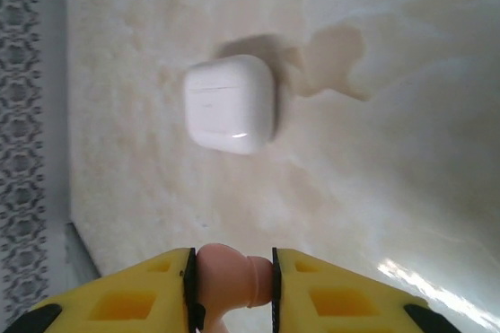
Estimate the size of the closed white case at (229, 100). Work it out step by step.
Real size: about 4.3 cm
Opposite edges: (227, 57), (232, 153)
Size in pixels = sqrt((232 - 227)^2 + (153 - 57)^2) = 96 px
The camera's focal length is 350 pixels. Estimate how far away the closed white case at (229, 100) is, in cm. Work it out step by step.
Depth = focal length * real size / size in pixels = 350 * 4.3 / 96 = 15.7 cm
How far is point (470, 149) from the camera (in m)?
0.095
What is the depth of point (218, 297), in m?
0.083
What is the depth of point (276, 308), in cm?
8.2
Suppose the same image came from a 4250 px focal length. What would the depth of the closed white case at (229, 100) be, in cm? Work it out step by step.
Depth = focal length * real size / size in pixels = 4250 * 4.3 / 96 = 190.4 cm
